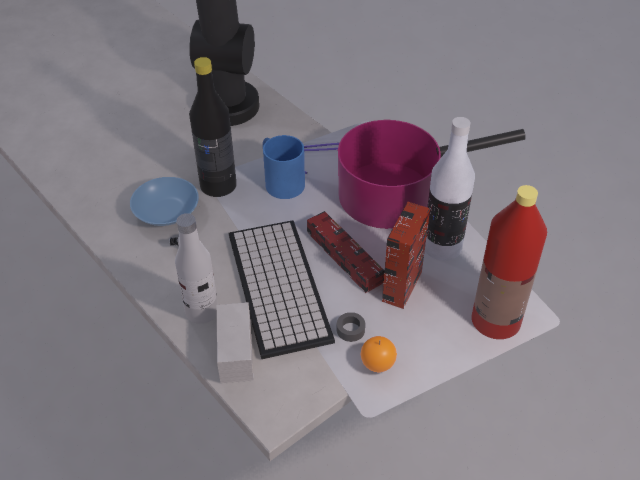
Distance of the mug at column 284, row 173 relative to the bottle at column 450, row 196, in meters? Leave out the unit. 0.4
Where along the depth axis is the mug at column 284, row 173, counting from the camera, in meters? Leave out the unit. 1.6
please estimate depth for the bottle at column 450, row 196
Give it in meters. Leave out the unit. 1.4
